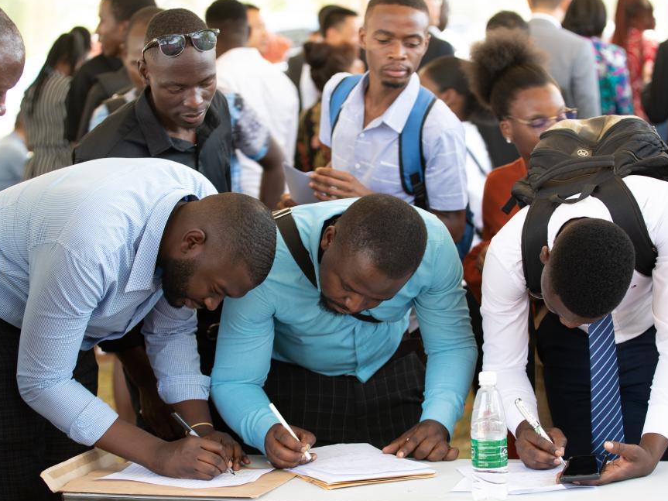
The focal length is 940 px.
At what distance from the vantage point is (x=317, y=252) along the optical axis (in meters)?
2.53

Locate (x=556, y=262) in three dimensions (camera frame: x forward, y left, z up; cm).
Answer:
(210, -50, -3)

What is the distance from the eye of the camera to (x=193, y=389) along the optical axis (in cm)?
257

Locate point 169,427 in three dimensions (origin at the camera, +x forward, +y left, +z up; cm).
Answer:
(291, 51, -55)

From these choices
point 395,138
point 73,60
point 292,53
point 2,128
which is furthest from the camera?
point 2,128

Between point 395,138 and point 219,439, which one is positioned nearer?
point 219,439

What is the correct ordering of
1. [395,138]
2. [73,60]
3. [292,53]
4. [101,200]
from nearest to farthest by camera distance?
1. [101,200]
2. [395,138]
3. [73,60]
4. [292,53]

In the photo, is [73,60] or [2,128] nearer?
[73,60]

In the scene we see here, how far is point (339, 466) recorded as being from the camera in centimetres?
232

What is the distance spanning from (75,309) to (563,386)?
133 cm

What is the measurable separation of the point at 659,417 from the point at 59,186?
61.1 inches

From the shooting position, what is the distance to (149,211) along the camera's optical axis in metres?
2.28

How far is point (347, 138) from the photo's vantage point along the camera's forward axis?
331 centimetres

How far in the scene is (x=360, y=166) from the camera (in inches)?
129

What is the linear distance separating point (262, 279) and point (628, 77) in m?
3.66

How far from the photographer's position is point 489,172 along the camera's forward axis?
3.77 meters

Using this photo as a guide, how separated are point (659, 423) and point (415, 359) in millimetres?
860

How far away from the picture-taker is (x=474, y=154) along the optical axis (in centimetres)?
395

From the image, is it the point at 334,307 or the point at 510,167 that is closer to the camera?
the point at 334,307

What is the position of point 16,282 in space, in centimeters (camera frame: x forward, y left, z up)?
(233, 78, -8)

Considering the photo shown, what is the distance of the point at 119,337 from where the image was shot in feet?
8.32

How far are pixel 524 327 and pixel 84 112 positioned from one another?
2831 mm

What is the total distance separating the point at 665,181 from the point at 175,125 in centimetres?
152
